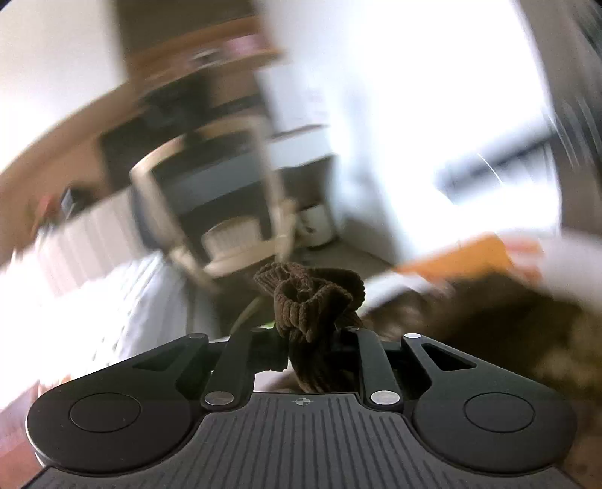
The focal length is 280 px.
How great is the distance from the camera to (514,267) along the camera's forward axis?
28.3 cm

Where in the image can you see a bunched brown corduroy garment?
[309, 301]

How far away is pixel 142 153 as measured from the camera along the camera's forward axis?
138.2 centimetres

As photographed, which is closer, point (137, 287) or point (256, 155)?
point (137, 287)

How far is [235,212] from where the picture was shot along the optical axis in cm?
97.0

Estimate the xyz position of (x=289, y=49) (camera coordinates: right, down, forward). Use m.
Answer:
(-0.106, -1.155, 1.322)

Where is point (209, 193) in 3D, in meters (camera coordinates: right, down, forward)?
(-0.338, -0.196, 0.917)

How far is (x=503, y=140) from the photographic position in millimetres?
538

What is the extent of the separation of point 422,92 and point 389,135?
0.274 m

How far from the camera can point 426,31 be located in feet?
1.803

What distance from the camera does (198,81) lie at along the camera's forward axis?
0.727 meters

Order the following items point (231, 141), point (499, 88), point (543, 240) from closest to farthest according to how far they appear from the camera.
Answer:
point (543, 240), point (499, 88), point (231, 141)

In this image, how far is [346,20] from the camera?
0.818 m

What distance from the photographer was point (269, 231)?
99.2 centimetres

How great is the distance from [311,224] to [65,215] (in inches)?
62.86

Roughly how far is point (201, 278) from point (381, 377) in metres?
0.946

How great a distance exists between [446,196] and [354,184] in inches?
24.47

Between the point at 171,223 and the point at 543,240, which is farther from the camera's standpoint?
the point at 171,223
